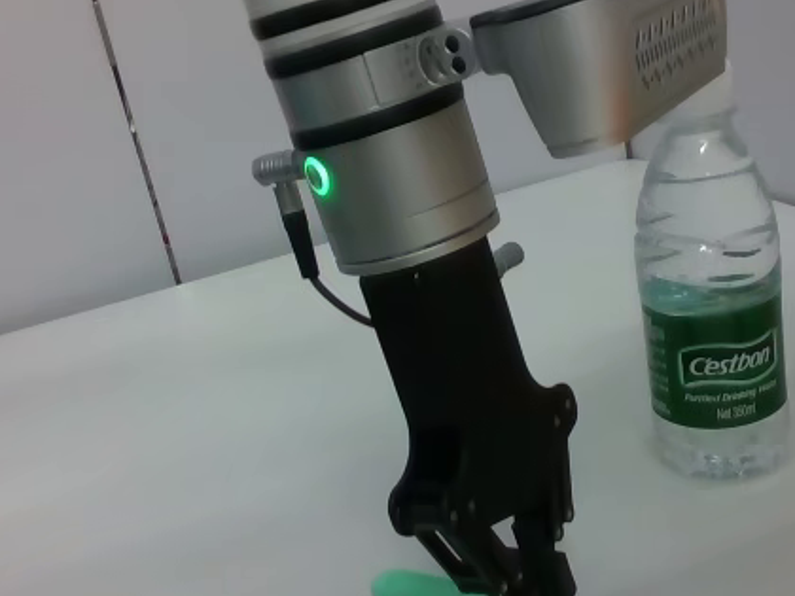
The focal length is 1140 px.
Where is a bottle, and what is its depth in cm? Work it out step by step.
Pixel: (705, 216)
Endpoints: (639, 279), (781, 268)
Apparent size = sqrt((781 - 639)^2 + (279 - 268)^2) = 142 px
True size ≈ 5.8 cm
Distance from the camera = focal length * true size / apparent size = 1140 * 5.8 / 142 = 46.6 cm
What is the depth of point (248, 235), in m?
0.92
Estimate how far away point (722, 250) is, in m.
0.46
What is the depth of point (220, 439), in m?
0.63
